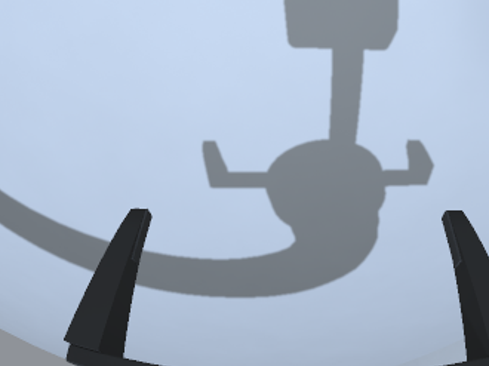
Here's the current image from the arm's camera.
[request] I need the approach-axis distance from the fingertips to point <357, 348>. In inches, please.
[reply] Point <357, 348> is 1.4 in ahead.
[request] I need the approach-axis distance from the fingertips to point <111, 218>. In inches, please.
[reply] Point <111, 218> is 2.4 in ahead.
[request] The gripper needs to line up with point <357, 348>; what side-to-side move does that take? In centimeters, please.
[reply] It comes to 9.9 cm to the right.
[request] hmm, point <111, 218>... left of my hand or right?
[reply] left
